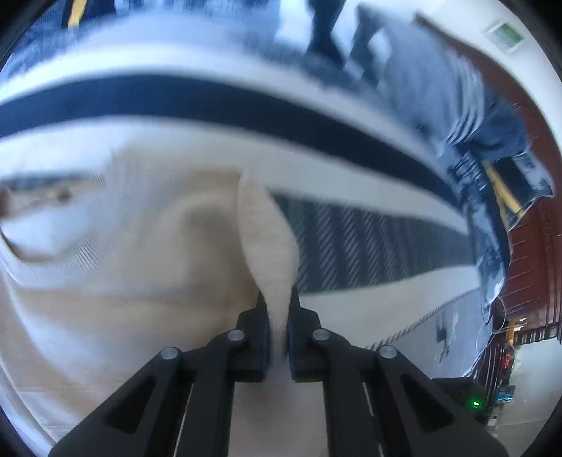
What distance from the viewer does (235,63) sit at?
0.24 meters

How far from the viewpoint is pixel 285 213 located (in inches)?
8.10

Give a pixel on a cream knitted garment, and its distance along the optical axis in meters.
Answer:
[116, 281], 0.118 meters

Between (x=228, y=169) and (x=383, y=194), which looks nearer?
(x=228, y=169)

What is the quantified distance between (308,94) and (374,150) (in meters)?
0.14

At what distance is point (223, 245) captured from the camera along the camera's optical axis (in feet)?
0.52

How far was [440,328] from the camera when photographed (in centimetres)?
28.6

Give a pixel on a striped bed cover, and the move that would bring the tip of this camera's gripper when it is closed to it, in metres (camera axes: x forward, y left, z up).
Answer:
[369, 243], offset (0.116, -0.110, 0.026)

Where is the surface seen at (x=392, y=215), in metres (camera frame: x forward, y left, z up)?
(0.285, -0.166, 0.030)

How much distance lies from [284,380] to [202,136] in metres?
0.23

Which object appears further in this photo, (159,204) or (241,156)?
(241,156)

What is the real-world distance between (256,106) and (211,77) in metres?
0.08

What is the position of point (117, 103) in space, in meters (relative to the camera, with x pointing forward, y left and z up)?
(0.154, 0.178, 0.146)

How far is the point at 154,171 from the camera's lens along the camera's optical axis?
15.5cm

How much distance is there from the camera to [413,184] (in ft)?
1.15

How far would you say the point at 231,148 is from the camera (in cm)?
19.9

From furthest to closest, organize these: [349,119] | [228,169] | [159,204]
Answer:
[349,119]
[228,169]
[159,204]

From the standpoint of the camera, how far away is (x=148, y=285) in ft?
0.42

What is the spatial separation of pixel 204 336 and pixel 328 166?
22.6 cm
